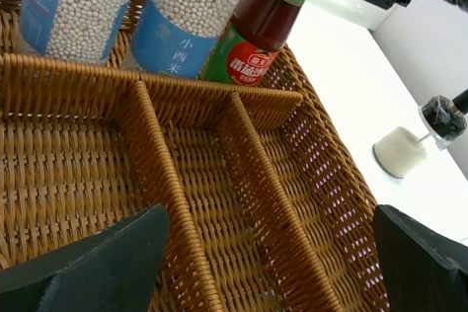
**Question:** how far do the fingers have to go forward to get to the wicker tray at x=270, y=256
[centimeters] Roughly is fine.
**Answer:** 6 centimetres.

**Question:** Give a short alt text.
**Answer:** Gripper over a divided wicker basket

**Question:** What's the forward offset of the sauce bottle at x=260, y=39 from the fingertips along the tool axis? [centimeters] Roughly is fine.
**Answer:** 20 centimetres.

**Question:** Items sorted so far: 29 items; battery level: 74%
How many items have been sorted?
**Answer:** 29 items

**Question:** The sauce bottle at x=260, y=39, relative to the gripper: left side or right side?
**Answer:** Left.

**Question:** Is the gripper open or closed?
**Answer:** The gripper is open.

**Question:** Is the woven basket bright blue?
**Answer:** No, it's brown.

